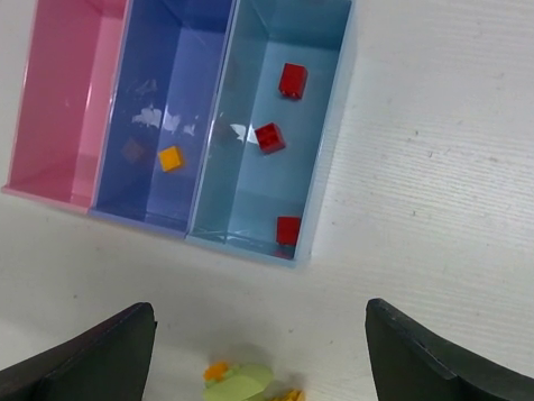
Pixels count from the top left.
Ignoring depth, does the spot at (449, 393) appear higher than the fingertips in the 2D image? No.
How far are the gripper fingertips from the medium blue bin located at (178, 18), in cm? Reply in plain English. Distance from the claw tips to the medium blue bin located at (178, 18) is estimated at 29.4cm.
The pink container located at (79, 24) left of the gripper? Yes
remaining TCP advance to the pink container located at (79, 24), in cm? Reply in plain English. To be level with the pink container located at (79, 24), the gripper must still advance 28.4cm.
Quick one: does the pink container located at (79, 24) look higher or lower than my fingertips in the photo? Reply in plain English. The pink container located at (79, 24) is higher in the photo.
